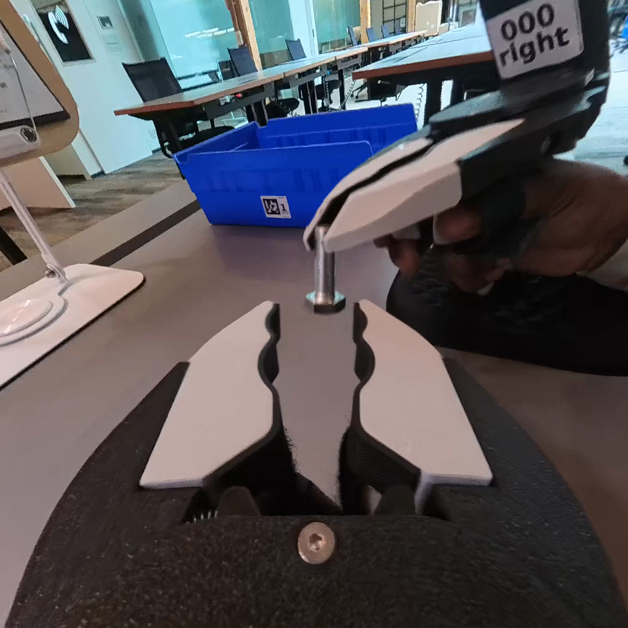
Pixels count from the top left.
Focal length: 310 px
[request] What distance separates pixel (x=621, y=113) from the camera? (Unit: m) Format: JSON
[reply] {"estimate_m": 2.915}
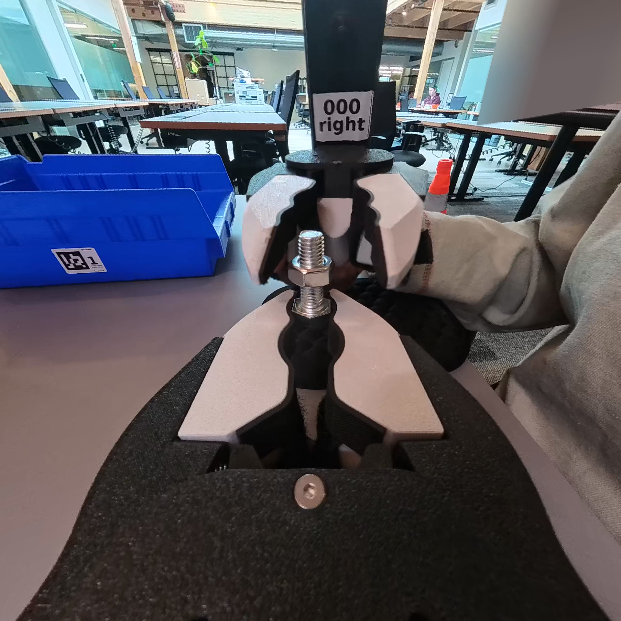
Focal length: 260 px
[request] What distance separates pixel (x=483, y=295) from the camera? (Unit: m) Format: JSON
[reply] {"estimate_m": 0.240}
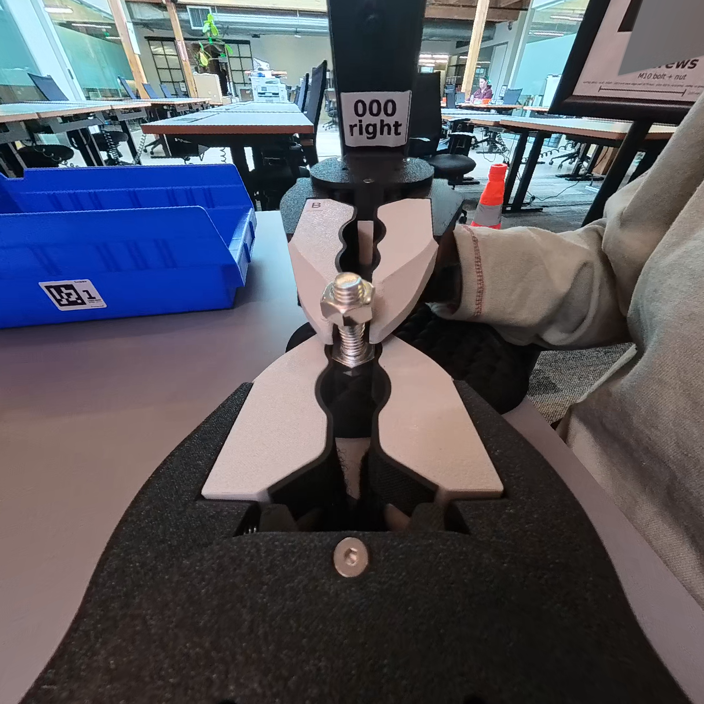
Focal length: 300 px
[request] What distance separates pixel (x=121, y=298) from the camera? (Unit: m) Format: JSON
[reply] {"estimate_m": 0.281}
